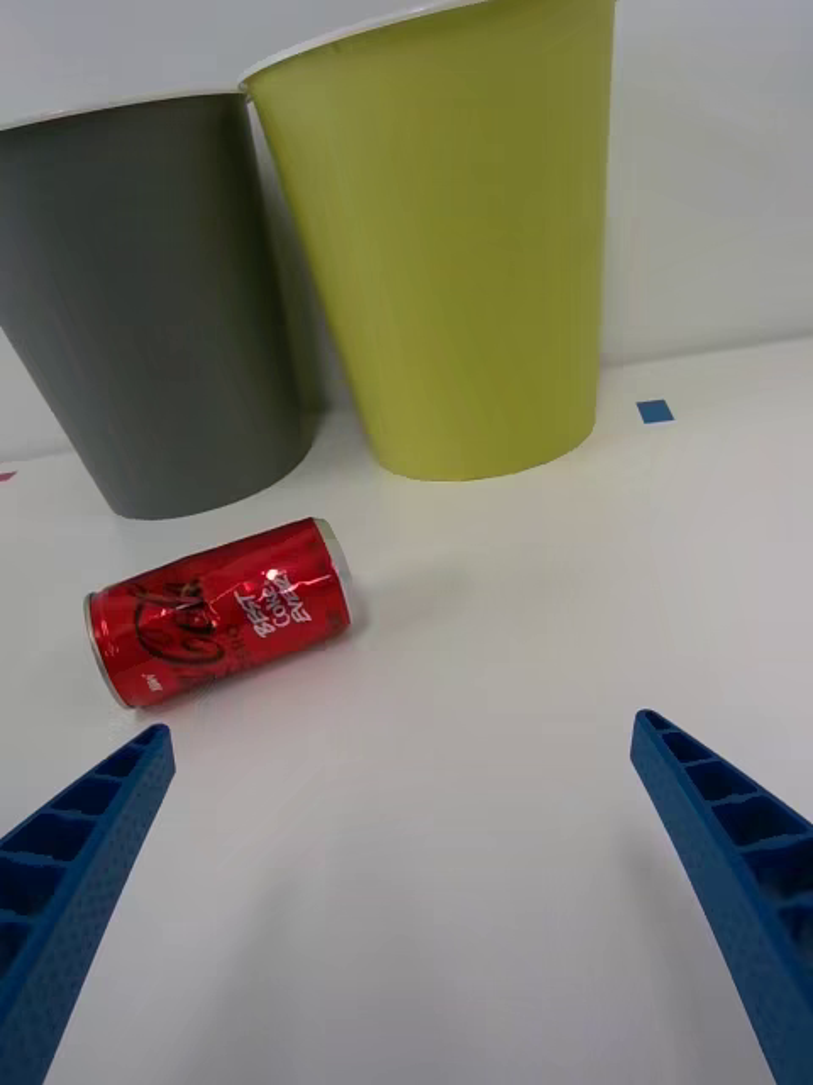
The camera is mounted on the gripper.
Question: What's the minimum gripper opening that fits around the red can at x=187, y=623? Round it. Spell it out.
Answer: Five centimetres

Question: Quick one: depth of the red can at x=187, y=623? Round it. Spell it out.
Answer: Twenty-six centimetres

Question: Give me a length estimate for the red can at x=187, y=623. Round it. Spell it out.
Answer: Ten centimetres

